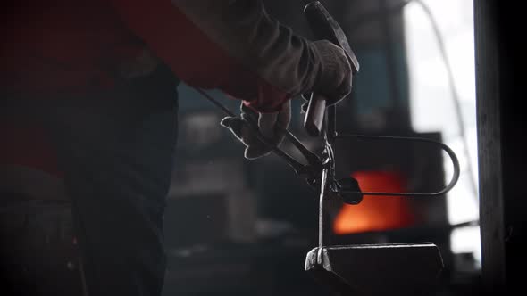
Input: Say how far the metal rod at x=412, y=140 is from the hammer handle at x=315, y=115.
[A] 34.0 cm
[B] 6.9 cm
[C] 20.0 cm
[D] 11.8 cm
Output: [C]
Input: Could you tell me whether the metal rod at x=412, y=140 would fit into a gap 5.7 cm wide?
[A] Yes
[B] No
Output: [B]
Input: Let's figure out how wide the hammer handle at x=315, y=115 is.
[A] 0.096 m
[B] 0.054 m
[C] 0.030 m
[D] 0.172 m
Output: [C]
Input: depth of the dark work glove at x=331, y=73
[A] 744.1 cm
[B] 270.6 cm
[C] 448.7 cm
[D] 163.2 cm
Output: [D]
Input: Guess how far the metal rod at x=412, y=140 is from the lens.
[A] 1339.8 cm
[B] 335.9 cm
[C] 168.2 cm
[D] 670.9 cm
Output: [C]
